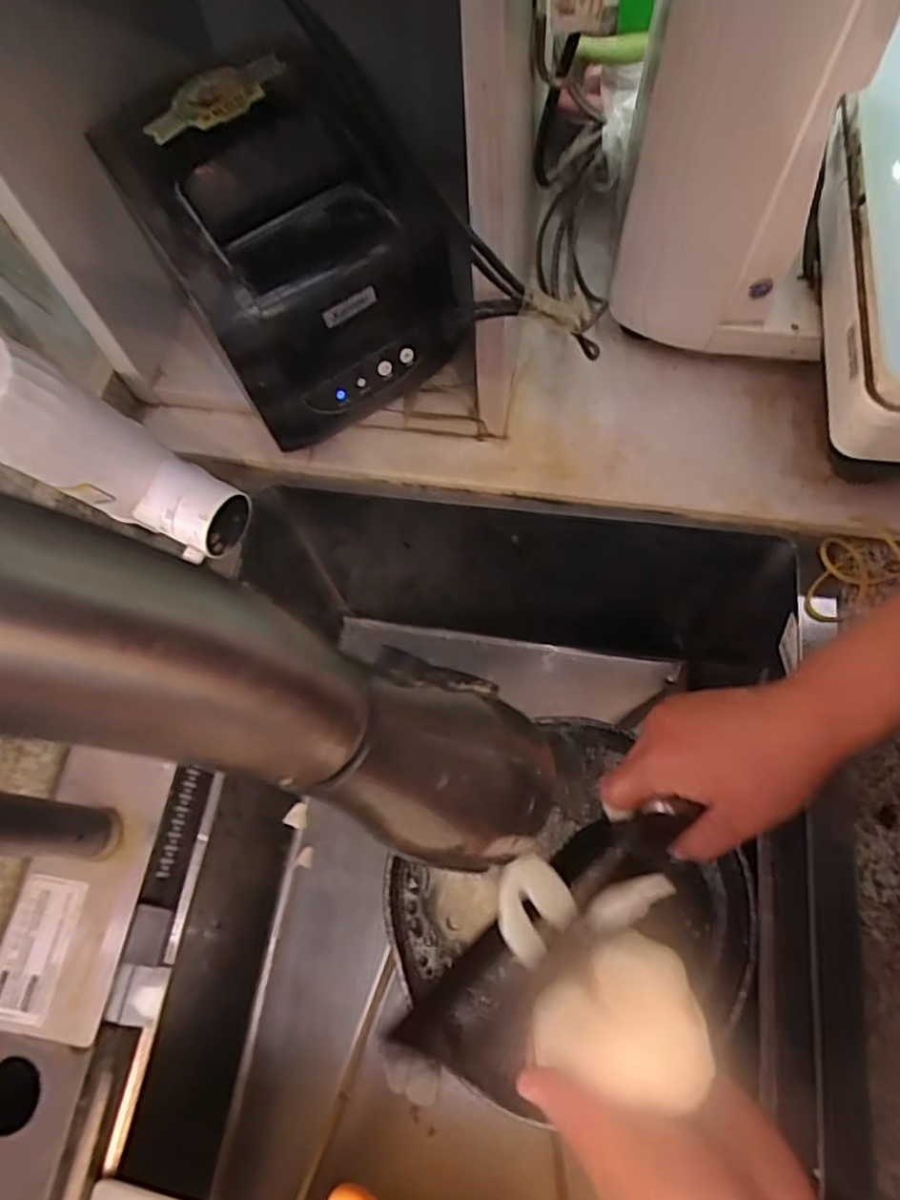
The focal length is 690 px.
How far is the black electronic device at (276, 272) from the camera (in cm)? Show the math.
Opposite edges: (195, 75), (400, 399)
Real span ≈ 22.9 cm
Span in the image = √((400 - 195)² + (399 - 75)²) = 383 px
Distance = focal length × real span / span in the image = 690 × 22.9 / 383 = 41.3 cm
